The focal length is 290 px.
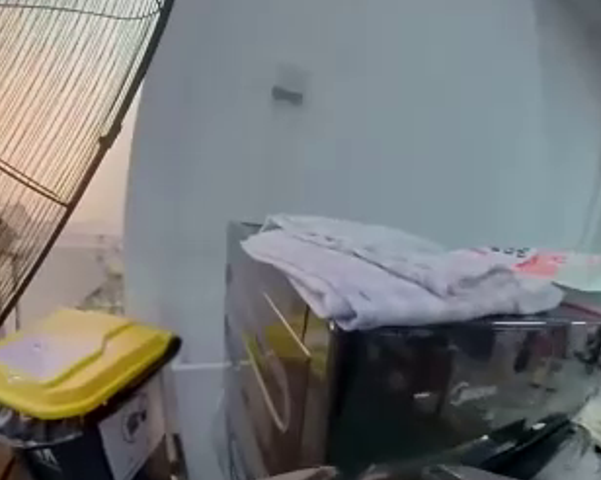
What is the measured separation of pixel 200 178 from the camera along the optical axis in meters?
0.83

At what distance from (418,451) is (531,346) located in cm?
13.1

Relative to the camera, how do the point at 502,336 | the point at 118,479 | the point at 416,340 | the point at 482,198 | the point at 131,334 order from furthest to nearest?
the point at 482,198, the point at 131,334, the point at 118,479, the point at 502,336, the point at 416,340

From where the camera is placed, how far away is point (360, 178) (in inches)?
37.72

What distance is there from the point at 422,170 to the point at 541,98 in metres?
0.86

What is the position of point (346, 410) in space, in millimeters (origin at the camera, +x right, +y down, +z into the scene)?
(20, 83, 127)

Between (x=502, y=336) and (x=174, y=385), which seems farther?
(x=174, y=385)

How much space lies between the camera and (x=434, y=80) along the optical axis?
0.98 m

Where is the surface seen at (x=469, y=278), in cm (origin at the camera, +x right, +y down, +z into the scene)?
(9.3, 1.8, 14.7)

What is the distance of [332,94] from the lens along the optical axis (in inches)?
35.27

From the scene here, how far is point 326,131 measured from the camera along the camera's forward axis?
0.91 metres

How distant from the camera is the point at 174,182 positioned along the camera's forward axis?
2.654ft

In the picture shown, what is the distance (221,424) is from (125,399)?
0.943ft

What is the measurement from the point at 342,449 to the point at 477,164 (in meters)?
1.25

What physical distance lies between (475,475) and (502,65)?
1.51 meters

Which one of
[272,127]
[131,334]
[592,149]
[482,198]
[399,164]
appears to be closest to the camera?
[131,334]

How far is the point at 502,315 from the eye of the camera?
6.43 inches

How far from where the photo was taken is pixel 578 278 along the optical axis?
25.8 cm

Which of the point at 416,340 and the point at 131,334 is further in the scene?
the point at 131,334

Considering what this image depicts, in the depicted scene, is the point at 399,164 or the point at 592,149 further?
the point at 592,149

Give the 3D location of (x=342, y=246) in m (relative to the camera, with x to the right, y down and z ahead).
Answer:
(0.026, 0.004, 0.186)

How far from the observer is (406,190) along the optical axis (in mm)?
1011

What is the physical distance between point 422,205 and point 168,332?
940mm
